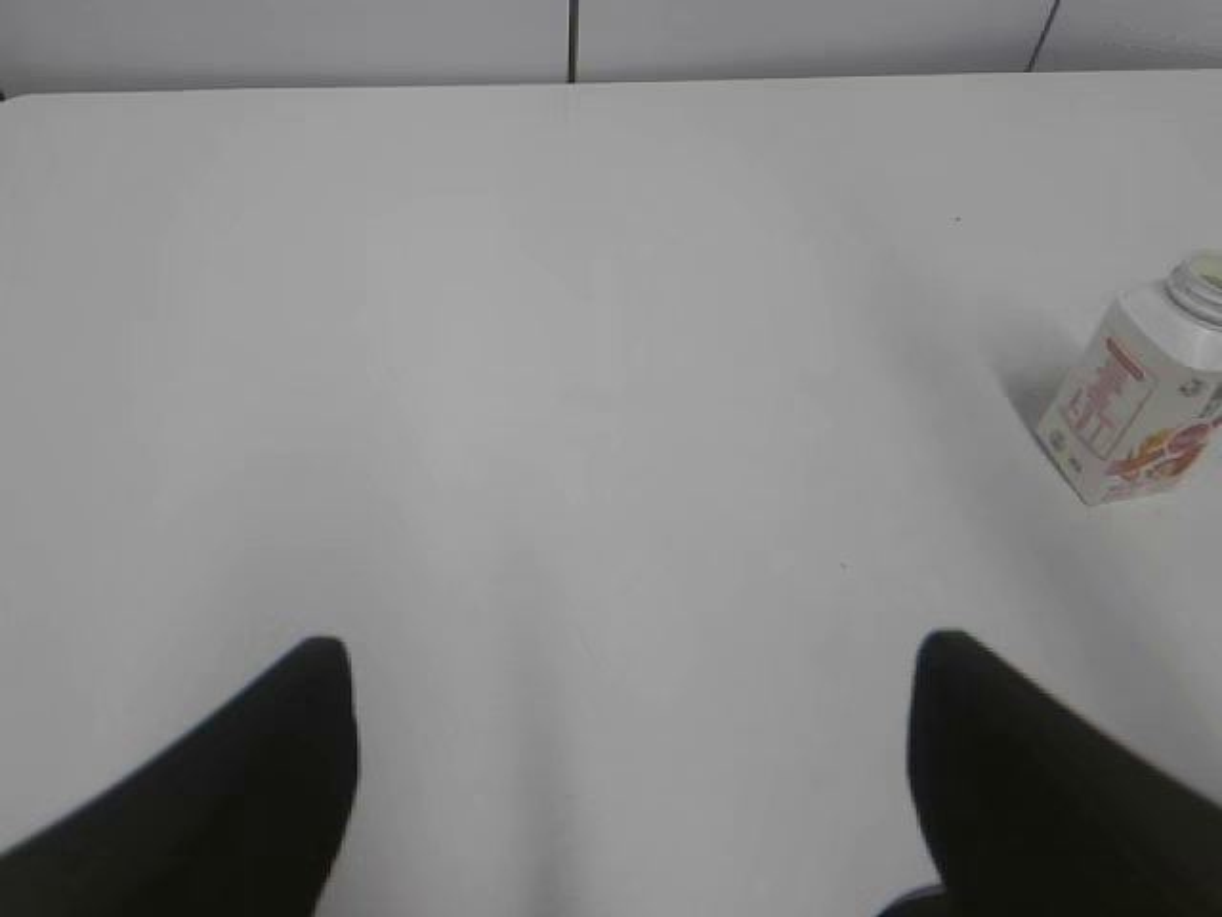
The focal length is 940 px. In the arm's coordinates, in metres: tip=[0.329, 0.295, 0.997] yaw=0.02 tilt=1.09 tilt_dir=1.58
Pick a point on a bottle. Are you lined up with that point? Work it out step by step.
Bottle: at (1135, 411)
Going straight down, the gripper lands: below the image
Gap right in the image ≈ 0.187 m
Gap up in the image ≈ 0.178 m
Image right, in the arm's axes = (cos(yaw), sin(yaw)) = (cos(0.02), sin(0.02)) = (1.000, 0.020)
Image up, in the arm's axes = (-sin(yaw), cos(yaw)) = (-0.020, 1.000)
Move = gap right * image right + gap up * image up = 0.187 * (1.000, 0.020) + 0.178 * (-0.020, 1.000) = (0.183, 0.182) m
Goal = tip + move = (0.329, 0.295) + (0.183, 0.182) = (0.512, 0.477) m
Length of the move = sqrt(0.183^2 + 0.182^2) = 0.258 m
Lined up (within 0.02 m)? 0.258 >= 0.02, so no
